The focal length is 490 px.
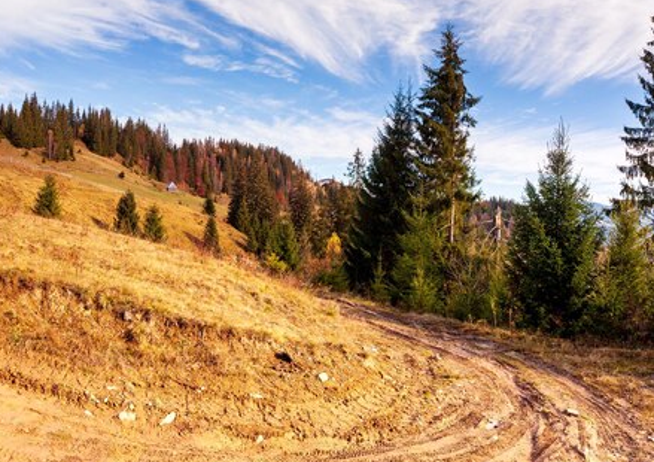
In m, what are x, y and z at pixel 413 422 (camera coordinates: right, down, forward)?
(1.41, 3.14, 8.33)

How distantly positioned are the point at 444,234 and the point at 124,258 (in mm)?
14501

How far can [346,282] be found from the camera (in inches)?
1013

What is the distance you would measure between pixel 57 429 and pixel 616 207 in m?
19.5

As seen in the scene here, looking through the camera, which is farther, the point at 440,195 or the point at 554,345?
the point at 440,195

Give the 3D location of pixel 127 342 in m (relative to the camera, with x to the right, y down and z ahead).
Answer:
(-3.65, 2.01, 8.93)

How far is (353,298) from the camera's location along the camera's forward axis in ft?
73.2

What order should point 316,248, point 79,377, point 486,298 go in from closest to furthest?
point 79,377, point 486,298, point 316,248

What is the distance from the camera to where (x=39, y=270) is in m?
10.3

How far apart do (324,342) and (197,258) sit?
6.80 m

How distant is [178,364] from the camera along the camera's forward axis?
8650mm

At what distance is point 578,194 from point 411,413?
1114 cm

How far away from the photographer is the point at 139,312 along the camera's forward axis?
956 cm

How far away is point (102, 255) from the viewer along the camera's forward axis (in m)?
12.8

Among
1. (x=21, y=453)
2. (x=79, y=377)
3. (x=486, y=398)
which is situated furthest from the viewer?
(x=486, y=398)

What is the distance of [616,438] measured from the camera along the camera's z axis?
26.3ft

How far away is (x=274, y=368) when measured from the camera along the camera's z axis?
9251 mm

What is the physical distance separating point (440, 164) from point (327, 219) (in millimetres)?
44306

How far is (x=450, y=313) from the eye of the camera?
770 inches

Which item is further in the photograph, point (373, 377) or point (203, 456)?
point (373, 377)

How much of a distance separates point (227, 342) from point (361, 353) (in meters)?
3.17

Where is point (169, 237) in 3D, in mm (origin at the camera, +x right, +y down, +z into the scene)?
(-17846, 694, 54415)
